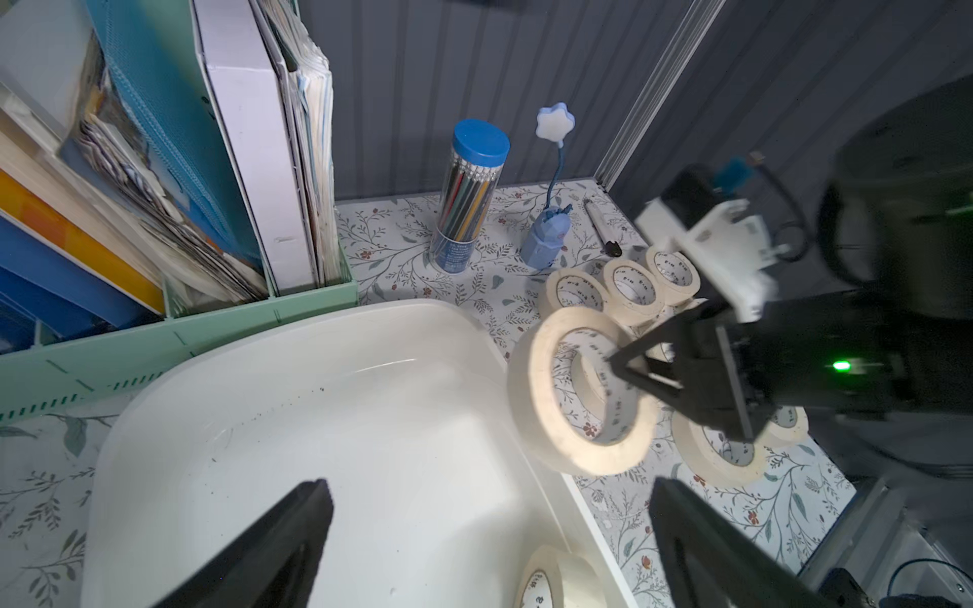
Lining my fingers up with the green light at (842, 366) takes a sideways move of 18.1 cm right.
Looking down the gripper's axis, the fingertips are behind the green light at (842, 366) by 7.9 cm.
